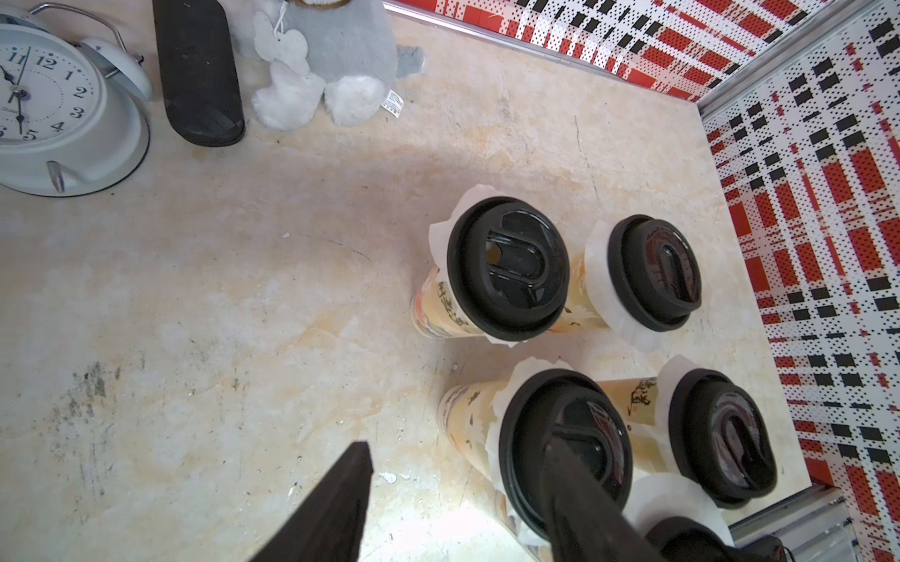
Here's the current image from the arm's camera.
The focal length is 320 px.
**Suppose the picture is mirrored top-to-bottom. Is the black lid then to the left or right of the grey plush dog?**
right

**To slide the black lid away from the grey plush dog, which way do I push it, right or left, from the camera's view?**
right

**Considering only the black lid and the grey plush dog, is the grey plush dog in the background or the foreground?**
the background

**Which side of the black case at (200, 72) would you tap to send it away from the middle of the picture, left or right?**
right

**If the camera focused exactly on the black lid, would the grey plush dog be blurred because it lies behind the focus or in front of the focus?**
behind the focus

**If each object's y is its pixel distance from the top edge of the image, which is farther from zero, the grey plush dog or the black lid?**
the black lid

